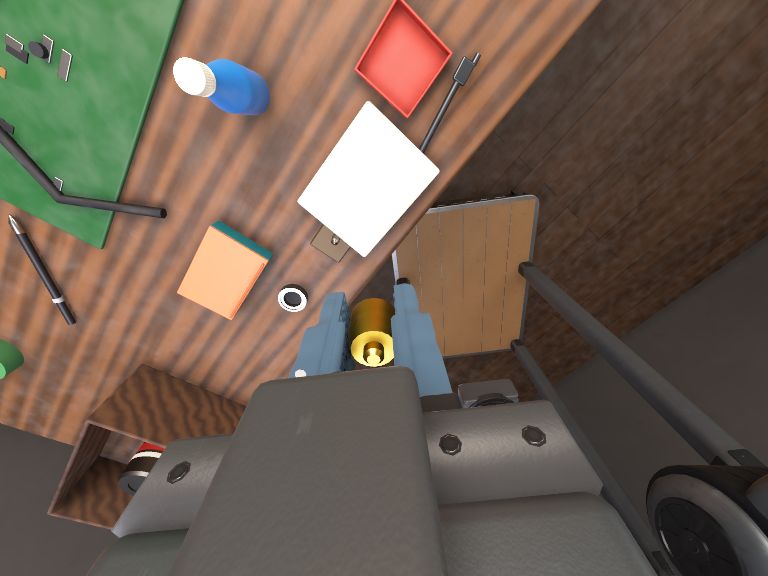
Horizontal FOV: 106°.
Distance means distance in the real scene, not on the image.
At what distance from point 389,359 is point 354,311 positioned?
3.1 cm

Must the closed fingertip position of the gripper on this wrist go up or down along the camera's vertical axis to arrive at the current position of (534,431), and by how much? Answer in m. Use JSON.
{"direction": "down", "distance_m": 0.019}

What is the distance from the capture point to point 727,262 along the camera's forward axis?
1377mm

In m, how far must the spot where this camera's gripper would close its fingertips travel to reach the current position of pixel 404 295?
0.027

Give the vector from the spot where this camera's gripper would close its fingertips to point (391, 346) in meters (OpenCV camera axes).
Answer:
(0.010, 0.016, -0.020)

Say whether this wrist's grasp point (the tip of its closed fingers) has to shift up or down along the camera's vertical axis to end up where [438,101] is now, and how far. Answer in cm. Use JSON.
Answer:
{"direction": "up", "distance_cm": 27.3}

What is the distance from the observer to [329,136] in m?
0.422

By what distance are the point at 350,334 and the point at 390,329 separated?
2.0 centimetres

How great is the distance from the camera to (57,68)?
0.370m

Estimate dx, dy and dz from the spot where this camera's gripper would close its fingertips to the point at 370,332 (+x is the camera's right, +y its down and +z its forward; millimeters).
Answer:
(0, 9, -25)

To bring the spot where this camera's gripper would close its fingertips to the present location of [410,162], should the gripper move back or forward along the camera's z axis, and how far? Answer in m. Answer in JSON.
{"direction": "forward", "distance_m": 0.265}

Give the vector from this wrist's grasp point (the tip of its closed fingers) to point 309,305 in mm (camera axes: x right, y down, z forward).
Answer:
(-139, 22, 405)

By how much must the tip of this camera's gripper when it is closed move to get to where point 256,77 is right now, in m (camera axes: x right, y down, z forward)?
(-0.152, -0.272, 0.199)

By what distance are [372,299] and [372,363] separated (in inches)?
1.38

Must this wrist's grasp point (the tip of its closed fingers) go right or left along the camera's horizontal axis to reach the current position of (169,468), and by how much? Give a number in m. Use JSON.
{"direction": "left", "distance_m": 0.043}

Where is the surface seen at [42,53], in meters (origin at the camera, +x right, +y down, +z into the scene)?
(-0.420, -0.288, 0.355)

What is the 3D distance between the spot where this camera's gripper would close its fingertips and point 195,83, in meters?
0.281

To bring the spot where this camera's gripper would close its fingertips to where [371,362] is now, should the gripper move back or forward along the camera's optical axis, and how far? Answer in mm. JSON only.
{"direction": "back", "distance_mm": 25}

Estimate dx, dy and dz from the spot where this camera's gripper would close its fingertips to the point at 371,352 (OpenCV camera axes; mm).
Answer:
(0, 17, -27)

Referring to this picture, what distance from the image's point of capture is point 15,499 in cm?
110.7
